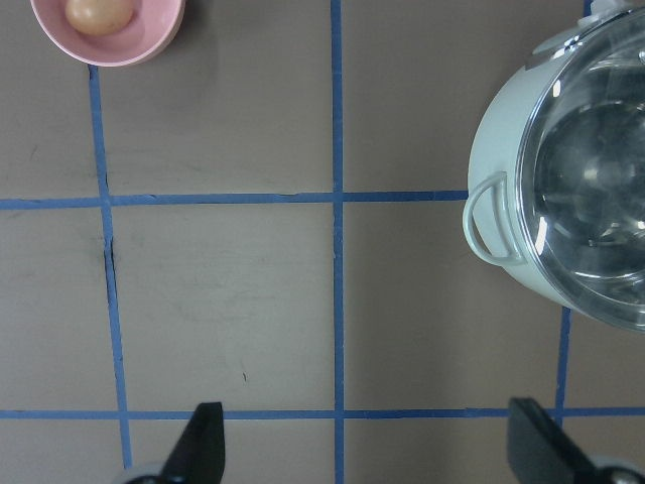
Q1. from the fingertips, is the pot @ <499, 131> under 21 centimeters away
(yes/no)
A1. no

